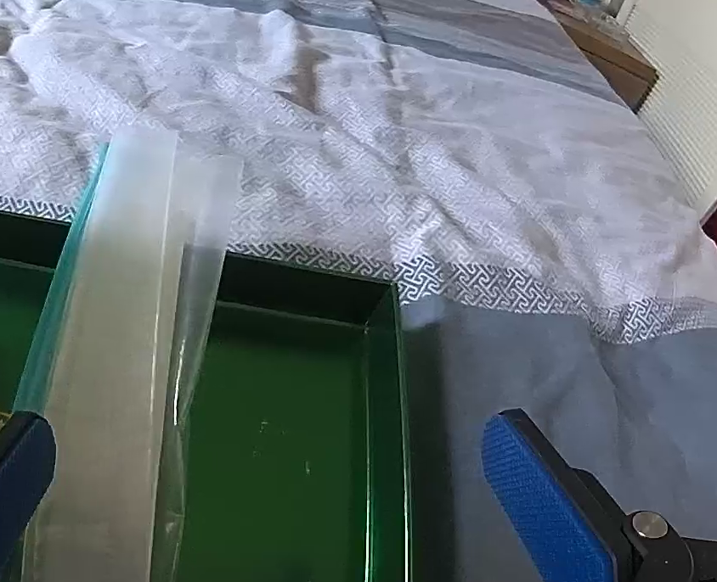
- Which one's nearer, the spot at 381,476 or the teal seal strip located at 125,364?
- the teal seal strip located at 125,364
- the depth at the green metal tray located at 303,449? No need to be exact. Spell it out.
- twenty centimetres
- Estimate the distance from the camera to the spot at 86,288. No need to be exact. Spell it out.
- seventeen centimetres
- Camera-wise, the spot at 267,347 or the striped grey bedspread located at 261,25, which is closer?
- the spot at 267,347
- Quick one: depth of the spot at 16,342? No need to be exact. Spell it out.
- eighteen centimetres
- From where this photo was taken, how far away is the spot at 646,462? No need to be exact. Spell it out.
- twenty-five centimetres
- The spot at 557,548 — depth? No need to be exact. Spell it out.
- eight centimetres
- For this image, determine the depth of the spot at 347,142. No need to be exact. Spell it out.
- thirty-three centimetres
